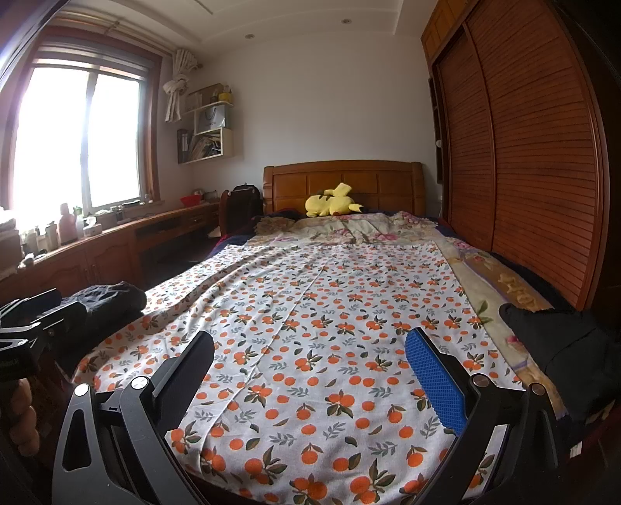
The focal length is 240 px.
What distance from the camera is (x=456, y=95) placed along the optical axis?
1.12 meters

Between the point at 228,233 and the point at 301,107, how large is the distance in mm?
1456

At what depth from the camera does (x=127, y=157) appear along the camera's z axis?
5.002 ft

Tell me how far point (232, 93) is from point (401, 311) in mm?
2642

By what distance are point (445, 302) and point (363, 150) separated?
1834mm

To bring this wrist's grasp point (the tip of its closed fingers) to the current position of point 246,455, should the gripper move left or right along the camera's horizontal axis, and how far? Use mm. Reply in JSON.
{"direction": "left", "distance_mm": 90}

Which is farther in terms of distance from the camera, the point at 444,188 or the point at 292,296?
the point at 444,188

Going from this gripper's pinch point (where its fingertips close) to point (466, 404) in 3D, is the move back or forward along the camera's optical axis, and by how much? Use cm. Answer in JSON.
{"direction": "back", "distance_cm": 7.1}

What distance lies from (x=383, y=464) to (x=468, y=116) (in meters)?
1.70

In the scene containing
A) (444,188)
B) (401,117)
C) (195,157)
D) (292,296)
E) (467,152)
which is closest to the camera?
(292,296)

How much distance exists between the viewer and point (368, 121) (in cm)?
191.6

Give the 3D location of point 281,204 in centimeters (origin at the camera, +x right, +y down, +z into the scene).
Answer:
(-27.5, -56.1, 217.8)

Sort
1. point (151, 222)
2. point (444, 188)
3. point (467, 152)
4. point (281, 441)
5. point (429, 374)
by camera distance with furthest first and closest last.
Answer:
point (444, 188) > point (151, 222) > point (467, 152) > point (281, 441) > point (429, 374)

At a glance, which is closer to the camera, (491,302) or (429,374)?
(429,374)

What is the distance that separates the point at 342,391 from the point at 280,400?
0.350ft

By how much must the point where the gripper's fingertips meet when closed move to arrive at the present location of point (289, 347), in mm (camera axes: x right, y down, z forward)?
(-49, 149, 380)

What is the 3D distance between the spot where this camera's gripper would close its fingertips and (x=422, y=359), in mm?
61

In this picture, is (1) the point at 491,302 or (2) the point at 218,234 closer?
(1) the point at 491,302

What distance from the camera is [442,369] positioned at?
0.08 m

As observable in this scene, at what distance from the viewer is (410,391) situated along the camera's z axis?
327mm

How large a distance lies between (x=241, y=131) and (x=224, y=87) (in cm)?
57.4

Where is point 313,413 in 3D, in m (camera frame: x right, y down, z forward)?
(0.002, 0.233, 0.322)

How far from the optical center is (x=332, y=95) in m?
1.89

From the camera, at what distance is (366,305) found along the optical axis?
675 millimetres

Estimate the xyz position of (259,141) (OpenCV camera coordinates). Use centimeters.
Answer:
(-52.1, -124.4, 214.6)

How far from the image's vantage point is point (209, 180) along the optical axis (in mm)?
2356

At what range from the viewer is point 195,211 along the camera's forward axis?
1878 mm
